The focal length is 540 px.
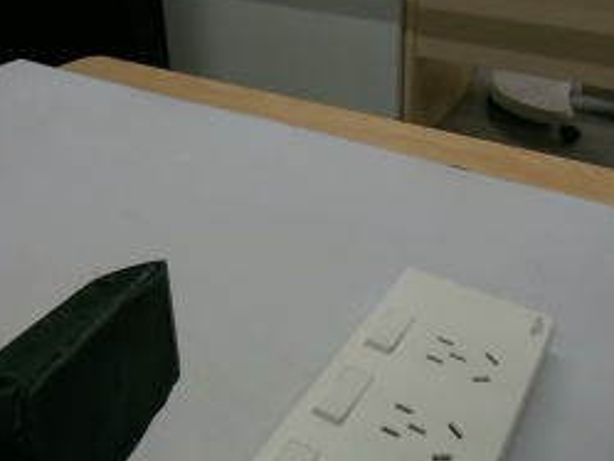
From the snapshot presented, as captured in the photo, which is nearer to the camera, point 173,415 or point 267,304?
point 173,415

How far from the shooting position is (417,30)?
4.859 ft

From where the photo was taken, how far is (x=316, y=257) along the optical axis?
34.8 cm

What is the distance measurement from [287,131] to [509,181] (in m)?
0.203

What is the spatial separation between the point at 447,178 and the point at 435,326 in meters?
0.185

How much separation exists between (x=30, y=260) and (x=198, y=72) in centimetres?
158.0

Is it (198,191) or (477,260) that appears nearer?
(477,260)

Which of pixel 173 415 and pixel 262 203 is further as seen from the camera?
pixel 262 203

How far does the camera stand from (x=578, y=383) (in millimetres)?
251

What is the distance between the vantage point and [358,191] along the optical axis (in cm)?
40.8

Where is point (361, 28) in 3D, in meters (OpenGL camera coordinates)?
(0.156, 0.567, -1.508)

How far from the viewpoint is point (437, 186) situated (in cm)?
40.6

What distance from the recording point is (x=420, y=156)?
48.3cm

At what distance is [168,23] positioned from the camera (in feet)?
5.868

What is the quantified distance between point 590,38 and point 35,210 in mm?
1311

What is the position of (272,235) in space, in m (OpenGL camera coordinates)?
(-0.022, -0.004, -0.371)

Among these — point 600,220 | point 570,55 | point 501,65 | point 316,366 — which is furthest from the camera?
point 501,65

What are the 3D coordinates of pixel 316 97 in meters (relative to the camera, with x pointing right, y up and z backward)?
(0.037, 0.415, -1.692)

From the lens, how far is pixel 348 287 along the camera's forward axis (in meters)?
0.322

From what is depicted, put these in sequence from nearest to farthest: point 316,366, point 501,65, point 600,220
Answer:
1. point 316,366
2. point 600,220
3. point 501,65

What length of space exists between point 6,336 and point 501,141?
1.644m

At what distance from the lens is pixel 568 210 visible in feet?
1.208

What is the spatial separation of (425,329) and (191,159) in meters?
0.282
